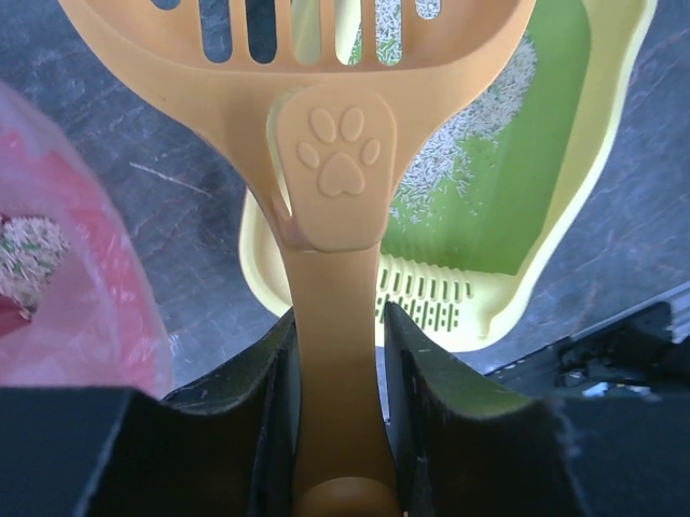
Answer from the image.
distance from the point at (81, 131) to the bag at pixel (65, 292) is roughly 159 mm
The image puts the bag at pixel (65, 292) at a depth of 248 mm.
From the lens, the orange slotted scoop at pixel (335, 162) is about 88 mm away.
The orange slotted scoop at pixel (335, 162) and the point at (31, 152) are 128 mm apart.
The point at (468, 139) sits 449 mm from the camera.
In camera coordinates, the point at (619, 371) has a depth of 543 mm.
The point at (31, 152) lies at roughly 149 mm from the camera.
